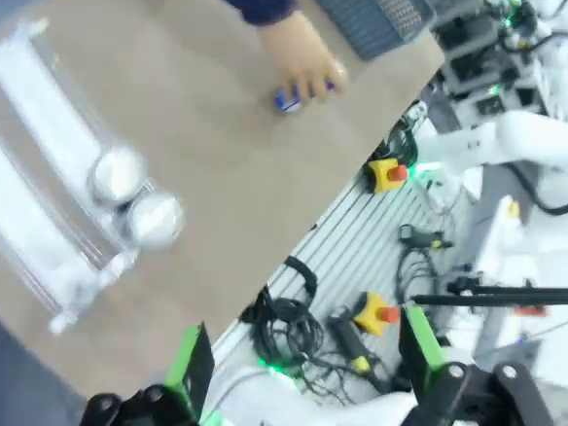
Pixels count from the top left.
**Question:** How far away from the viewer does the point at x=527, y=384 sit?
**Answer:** About 7.7 cm.

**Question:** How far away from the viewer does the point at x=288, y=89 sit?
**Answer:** About 51.1 cm.

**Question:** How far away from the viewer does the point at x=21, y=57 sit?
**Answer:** About 36.8 cm.

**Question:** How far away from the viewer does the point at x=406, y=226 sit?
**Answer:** About 91.6 cm.

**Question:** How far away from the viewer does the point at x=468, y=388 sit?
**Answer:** About 8.6 cm.

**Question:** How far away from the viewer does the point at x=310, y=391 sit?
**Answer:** About 71.0 cm.

